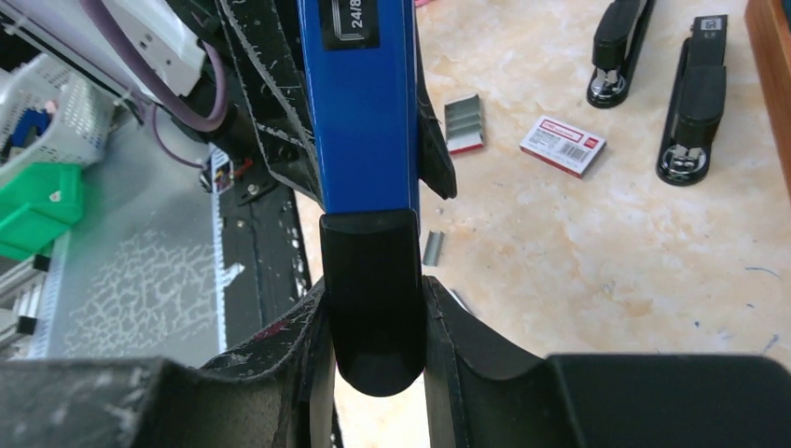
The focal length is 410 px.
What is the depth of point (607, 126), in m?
0.38
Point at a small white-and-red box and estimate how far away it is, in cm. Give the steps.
Pixel: (556, 142)
Edge pixels: (531, 129), (594, 160)
Apparent span = √((594 − 531)² + (160 − 129)²) = 70 px
Actual span ≈ 6.7 cm
Distance from the camera = focal length × actual span ÷ apparent span = 410 × 6.7 ÷ 70 = 39.2 cm
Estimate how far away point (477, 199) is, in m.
0.41
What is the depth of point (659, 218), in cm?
32.7
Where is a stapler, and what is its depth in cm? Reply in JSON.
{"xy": [621, 28], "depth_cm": 33.7}
